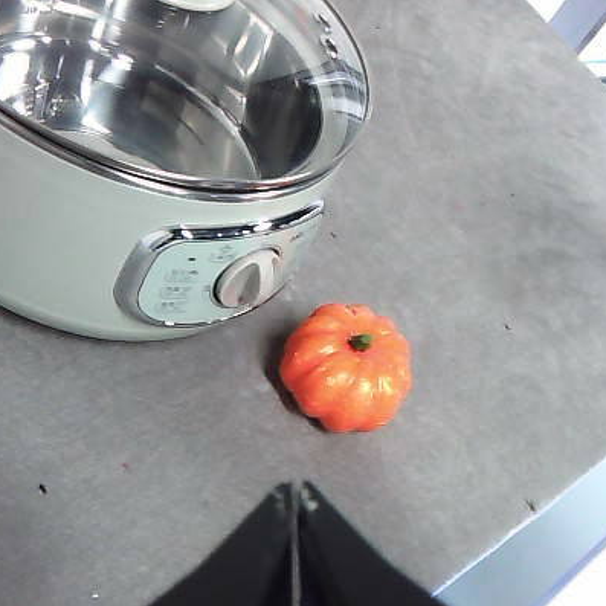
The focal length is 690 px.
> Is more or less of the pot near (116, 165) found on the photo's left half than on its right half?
more
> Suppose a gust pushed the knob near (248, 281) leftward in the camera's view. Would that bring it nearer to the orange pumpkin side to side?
no
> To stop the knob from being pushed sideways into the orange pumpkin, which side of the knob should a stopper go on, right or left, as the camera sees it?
right
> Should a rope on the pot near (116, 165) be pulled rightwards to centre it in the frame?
yes
